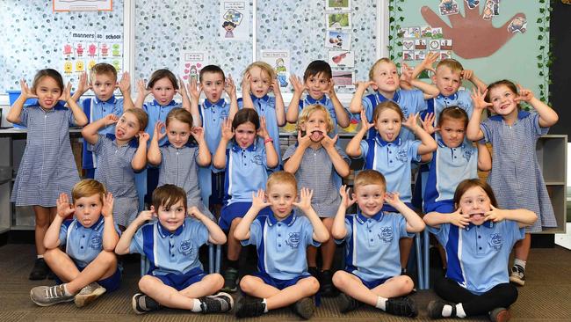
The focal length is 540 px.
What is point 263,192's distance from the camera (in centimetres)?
249

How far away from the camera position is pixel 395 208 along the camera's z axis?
267cm

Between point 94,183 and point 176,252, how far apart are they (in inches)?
21.3

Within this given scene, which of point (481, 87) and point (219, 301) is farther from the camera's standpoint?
point (481, 87)

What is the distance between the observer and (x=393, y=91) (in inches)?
124

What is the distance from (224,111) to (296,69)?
44.3 inches

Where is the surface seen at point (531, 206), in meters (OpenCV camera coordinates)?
(1.30, 0.24, 2.84)

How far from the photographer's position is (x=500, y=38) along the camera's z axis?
413cm

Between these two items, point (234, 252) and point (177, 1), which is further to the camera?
point (177, 1)

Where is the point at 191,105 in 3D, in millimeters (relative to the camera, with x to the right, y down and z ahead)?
(-562, -335, 3246)

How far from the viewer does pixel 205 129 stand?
319cm

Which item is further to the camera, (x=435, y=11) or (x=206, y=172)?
(x=435, y=11)

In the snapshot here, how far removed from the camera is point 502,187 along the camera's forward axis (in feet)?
9.45

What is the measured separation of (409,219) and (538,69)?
2.33 meters

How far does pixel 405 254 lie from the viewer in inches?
108

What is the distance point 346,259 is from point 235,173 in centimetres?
76

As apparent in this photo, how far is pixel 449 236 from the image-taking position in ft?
8.25

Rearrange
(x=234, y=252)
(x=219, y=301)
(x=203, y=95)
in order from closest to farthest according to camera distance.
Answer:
(x=219, y=301) < (x=234, y=252) < (x=203, y=95)

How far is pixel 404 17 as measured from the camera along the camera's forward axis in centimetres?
412

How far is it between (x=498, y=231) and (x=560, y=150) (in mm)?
1741

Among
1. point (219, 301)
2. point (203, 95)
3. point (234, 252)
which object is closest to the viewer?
point (219, 301)

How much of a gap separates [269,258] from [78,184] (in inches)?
39.0

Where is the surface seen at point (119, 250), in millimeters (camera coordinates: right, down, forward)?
(-764, 411, 2492)
